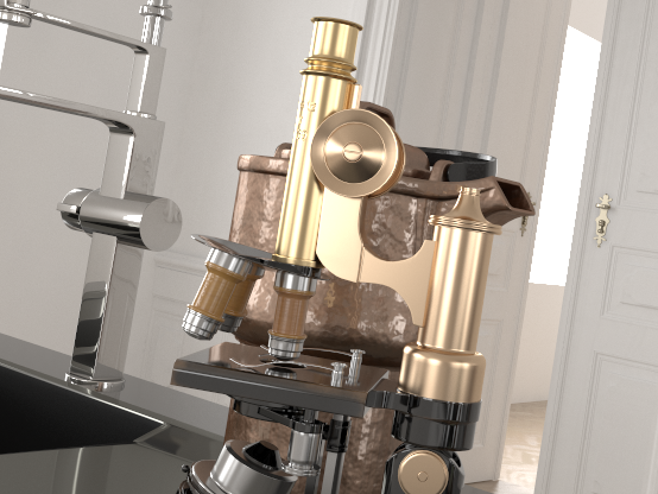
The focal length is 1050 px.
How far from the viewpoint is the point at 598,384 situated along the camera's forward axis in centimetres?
385

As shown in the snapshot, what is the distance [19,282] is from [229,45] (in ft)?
4.16

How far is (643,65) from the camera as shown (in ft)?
12.5

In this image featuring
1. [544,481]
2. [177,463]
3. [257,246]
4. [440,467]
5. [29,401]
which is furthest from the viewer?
[544,481]

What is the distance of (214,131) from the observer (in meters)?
4.41

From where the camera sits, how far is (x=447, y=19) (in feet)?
13.6

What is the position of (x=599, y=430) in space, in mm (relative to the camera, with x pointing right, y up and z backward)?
(990, -672, -3834)

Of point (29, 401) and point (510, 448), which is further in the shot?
point (510, 448)

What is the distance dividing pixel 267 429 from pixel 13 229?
3.50 meters

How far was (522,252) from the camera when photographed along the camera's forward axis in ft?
15.5

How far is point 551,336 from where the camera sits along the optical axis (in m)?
7.39

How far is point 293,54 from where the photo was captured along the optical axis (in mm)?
4157

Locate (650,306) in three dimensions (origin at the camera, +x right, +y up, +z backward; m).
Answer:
(1.15, -0.22, -3.72)

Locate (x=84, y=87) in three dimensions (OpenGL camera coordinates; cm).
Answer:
(-94, 62, -412)

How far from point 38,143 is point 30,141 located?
36mm

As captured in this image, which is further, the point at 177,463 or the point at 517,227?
the point at 517,227

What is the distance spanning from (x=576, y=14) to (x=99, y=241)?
255 inches

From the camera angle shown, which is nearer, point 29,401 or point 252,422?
point 252,422

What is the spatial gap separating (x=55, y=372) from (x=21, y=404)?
0.18 feet

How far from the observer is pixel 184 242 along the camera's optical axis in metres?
4.47

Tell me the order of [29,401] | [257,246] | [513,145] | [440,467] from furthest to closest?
1. [513,145]
2. [29,401]
3. [257,246]
4. [440,467]

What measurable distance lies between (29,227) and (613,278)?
2.19 m

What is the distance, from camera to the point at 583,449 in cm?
386
